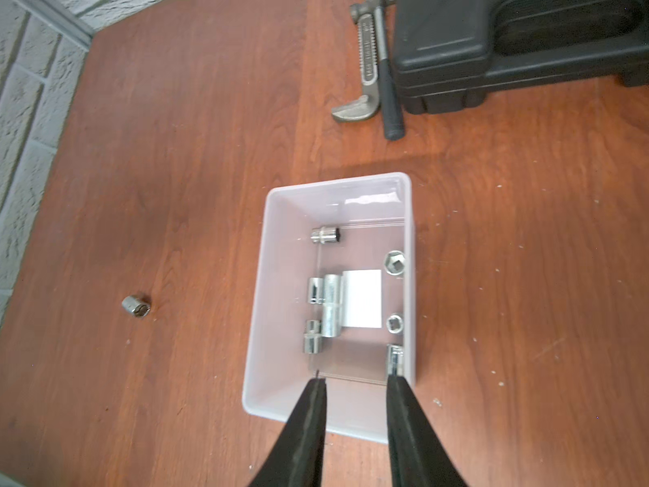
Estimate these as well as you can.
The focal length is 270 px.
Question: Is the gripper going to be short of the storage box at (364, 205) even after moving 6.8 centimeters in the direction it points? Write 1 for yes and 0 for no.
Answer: 1

